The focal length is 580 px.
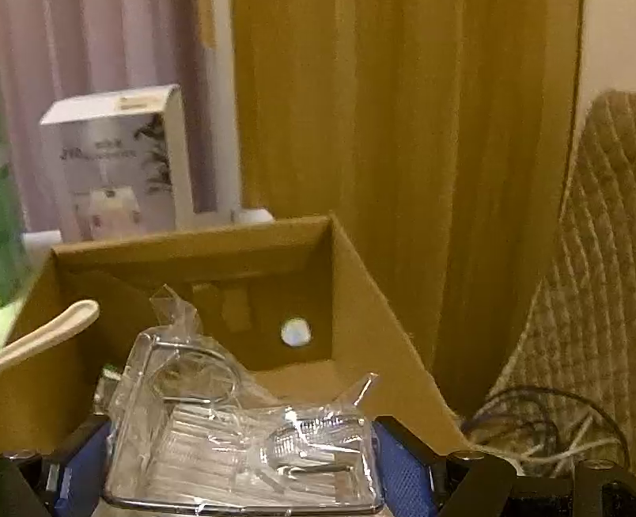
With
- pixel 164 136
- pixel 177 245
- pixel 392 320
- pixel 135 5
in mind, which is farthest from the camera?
pixel 135 5

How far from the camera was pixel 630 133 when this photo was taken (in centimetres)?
62.8

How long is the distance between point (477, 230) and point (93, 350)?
1.958 feet

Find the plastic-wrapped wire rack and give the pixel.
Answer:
(244,450)

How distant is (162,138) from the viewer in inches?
21.92

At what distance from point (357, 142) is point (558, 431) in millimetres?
467

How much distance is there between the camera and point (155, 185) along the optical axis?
57.6 cm

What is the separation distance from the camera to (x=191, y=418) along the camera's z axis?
0.437 ft

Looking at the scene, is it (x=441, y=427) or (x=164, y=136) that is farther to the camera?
(x=164, y=136)

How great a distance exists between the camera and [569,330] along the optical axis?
0.738m

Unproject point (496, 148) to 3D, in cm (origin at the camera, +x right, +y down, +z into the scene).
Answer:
(25.4, -15.4, 80.0)

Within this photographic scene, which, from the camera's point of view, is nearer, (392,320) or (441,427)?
(441,427)

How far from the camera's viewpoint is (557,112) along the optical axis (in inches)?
31.41

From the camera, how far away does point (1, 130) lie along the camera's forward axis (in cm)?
53.8

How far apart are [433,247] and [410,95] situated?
0.731ft

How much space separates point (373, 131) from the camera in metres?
0.750

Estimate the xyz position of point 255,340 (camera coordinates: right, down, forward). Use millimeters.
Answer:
(-48, 63, 455)

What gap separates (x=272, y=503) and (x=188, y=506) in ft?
0.060
